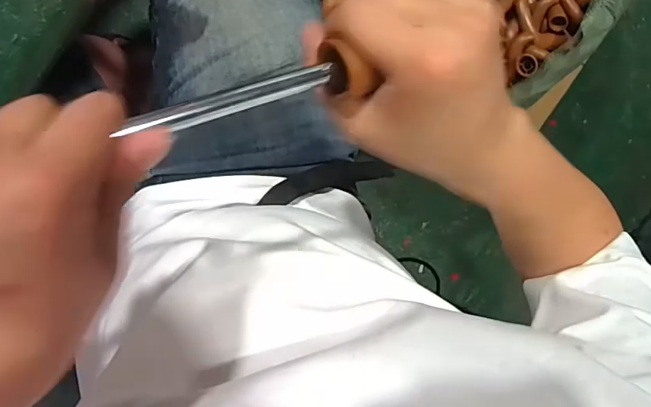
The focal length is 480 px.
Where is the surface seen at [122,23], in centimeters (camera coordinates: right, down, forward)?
(-47.6, -41.0, 100.2)

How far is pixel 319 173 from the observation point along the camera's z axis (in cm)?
47.0

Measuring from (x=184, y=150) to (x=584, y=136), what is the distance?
4.887 ft

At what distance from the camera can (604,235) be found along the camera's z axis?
31.6 centimetres

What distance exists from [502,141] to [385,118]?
7.6cm

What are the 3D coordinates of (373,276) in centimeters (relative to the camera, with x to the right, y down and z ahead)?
(3.4, 5.2, 34.1)

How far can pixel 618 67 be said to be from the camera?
1.485 metres

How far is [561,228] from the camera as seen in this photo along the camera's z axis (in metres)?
0.303

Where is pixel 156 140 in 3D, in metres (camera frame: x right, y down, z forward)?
(-0.064, -0.023, 0.173)

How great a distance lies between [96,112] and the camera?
0.498 feet

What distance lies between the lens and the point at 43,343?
4.85 inches

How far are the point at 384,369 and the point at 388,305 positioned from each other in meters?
0.071

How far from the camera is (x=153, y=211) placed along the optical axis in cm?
40.9

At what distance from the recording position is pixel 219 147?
451 mm

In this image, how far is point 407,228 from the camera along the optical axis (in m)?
1.416

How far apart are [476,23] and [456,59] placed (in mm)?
22
